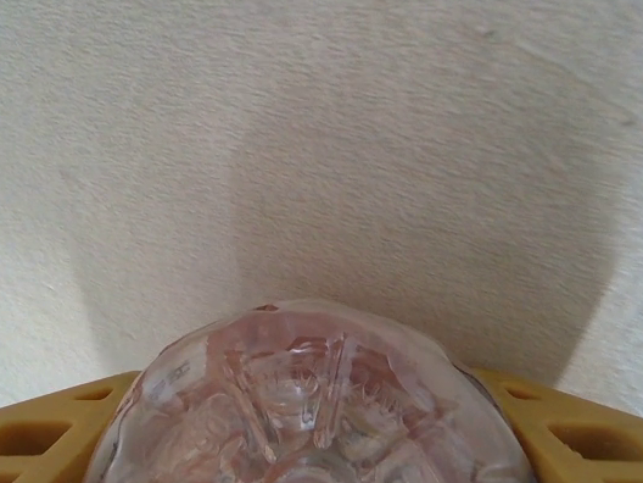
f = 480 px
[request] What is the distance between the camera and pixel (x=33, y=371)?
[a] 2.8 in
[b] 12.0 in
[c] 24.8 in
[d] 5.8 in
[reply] d
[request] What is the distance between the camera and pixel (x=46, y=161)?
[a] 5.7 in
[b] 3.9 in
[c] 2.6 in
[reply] b
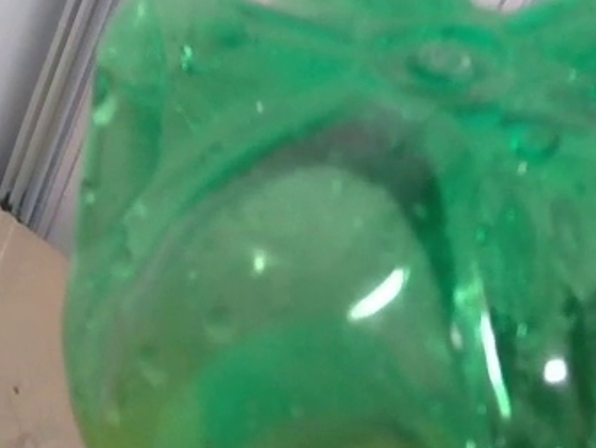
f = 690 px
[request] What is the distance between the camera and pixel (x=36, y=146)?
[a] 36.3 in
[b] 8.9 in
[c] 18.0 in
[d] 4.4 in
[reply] a
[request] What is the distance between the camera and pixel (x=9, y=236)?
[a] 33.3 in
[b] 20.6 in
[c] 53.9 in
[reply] a
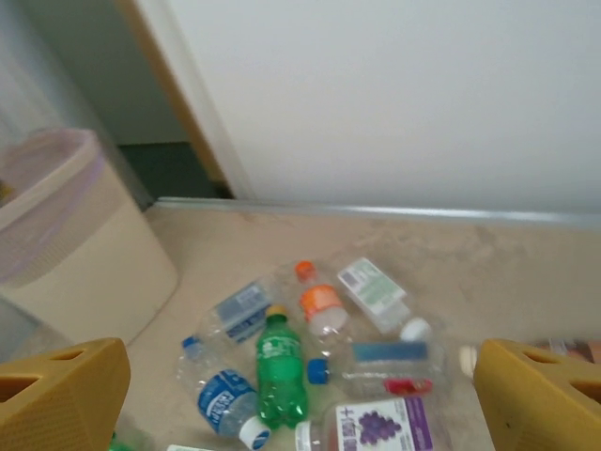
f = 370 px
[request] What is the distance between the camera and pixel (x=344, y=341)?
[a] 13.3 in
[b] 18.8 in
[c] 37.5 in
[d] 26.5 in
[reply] b
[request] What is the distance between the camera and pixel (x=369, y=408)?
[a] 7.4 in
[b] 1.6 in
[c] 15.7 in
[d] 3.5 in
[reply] c
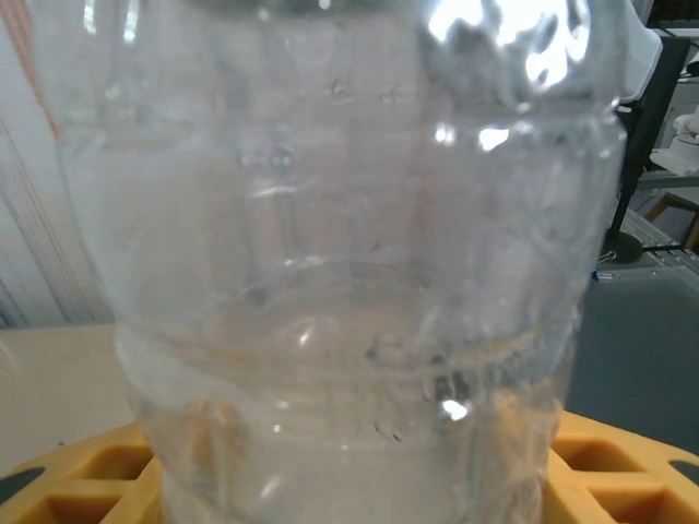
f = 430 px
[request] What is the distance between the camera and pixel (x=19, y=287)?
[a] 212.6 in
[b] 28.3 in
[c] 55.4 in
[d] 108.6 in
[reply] b
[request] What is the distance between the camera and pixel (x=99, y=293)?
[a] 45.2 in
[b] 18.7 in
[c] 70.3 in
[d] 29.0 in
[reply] d
